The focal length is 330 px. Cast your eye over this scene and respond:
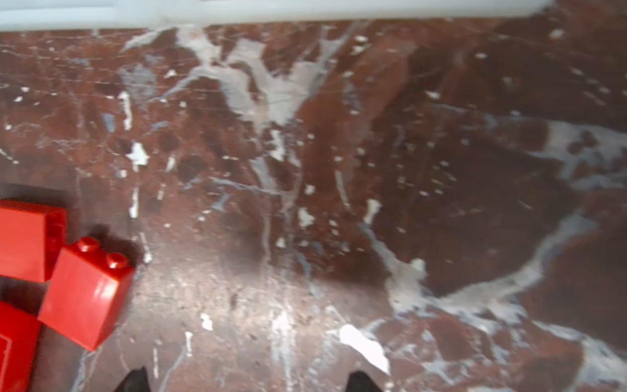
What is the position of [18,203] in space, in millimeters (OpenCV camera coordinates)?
(-146, 4, 141)

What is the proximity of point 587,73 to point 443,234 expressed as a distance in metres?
0.075

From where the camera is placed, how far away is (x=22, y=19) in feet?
0.346

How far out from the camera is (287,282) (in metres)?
0.156

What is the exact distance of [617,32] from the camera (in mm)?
148

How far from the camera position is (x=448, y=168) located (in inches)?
5.98

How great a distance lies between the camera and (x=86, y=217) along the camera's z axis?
5.82 inches

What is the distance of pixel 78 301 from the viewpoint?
137 mm

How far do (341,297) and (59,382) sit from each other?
0.157 metres

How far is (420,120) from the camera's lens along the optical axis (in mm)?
149

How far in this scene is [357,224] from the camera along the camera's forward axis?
0.503ft

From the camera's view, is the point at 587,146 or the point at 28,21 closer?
the point at 28,21

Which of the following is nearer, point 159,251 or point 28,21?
point 28,21

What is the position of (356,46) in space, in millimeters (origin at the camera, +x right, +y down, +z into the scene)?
(16, -57, 144)

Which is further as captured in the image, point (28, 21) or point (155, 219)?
point (155, 219)

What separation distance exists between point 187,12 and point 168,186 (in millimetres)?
72

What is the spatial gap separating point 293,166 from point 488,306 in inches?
3.86

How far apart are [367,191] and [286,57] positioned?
0.209 ft

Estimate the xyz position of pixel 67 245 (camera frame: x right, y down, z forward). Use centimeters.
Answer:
(-12.4, 2.4, 14.9)

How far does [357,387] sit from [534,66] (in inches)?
5.11

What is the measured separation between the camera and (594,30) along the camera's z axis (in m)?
0.147
